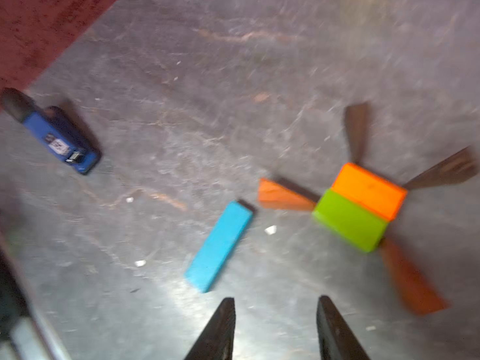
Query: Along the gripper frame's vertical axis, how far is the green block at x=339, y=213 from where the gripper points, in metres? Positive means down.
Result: +0.026
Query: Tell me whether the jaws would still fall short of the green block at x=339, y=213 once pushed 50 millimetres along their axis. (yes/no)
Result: yes
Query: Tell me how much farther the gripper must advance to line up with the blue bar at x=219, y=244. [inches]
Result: 4.7
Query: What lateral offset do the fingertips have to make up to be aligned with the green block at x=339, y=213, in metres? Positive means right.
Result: +0.060
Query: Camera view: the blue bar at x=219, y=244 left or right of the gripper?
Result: left
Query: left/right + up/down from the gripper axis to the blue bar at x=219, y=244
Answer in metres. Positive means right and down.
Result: (-0.059, +0.068)
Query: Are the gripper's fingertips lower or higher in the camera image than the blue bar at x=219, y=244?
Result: lower
